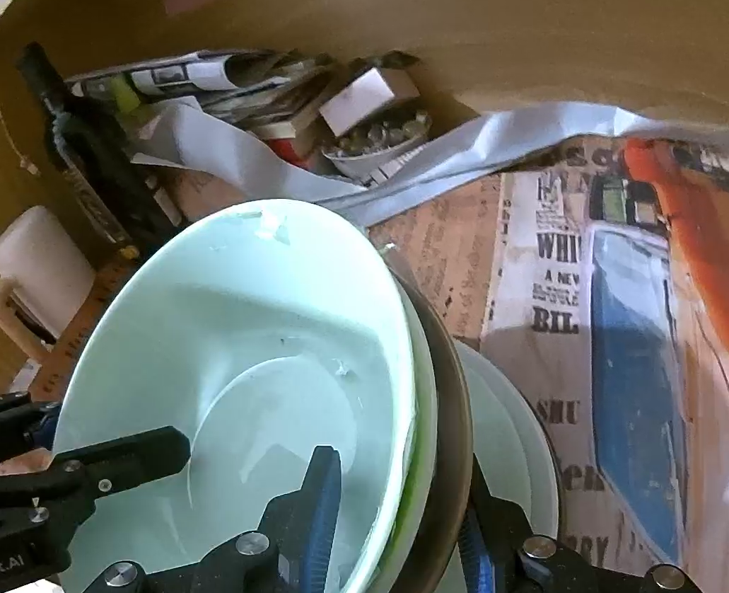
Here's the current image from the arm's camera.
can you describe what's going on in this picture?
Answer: black gripper fingers are reaching around some round dishes, with a pale mint one at the front. they're on a surface covered in a newspaper-style print, and there's a dark bottle and some clutter towards the back.
Say which is more distant from the camera: the spot at x=404, y=81 or the pale plate @ x=515, y=447.
Answer: The spot at x=404, y=81.
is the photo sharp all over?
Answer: not really, it looks a bit soft and smudgy, especially in the clutter at the back.
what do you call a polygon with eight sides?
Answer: an octagon
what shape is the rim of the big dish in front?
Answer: it's round, though it looks like an oval because the dish is tilted.
I want to know how far the spot at x=627, y=162 is from the camera. No need to be exact. Say it as you would aloud.
Answer: Thirteen inches.
